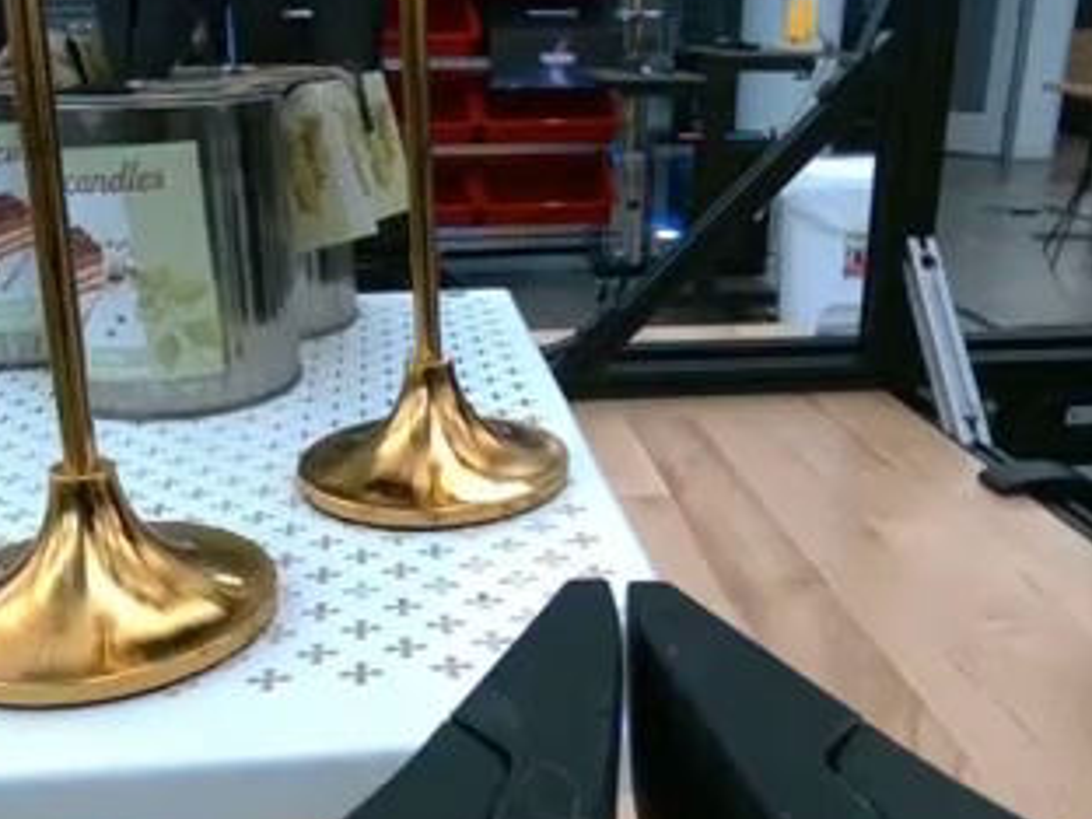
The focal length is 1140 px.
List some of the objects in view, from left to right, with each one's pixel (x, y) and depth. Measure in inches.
red storage bin: [509, 117], 145.2 in
red storage bin: [512, 190], 152.3 in

